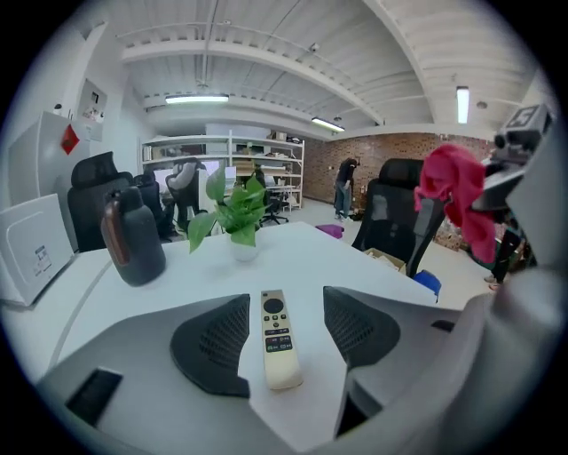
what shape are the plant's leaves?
The leaves are broad and oval with pointed tips.
The spot at pixel (303, 342) — depth in mm? Digits only.
164
Report the depth value at the cream remote control at (277, 342). In mm, please. Digits only.
161
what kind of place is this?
An office or workshop space
Which one is deeper in the image, the spot at pixel (212, 108) or the spot at pixel (175, 305)?
spot at pixel (212, 108)
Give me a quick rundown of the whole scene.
A gripper is over a white table, with a light-coloured remote lying between its dark fingers and a potted plant and a dark bottle-like container further back. Behind the table are black office chairs, white shelving, a brick wall and a person standing in dark clothes. A bright pink cloth-like item hangs at the right.
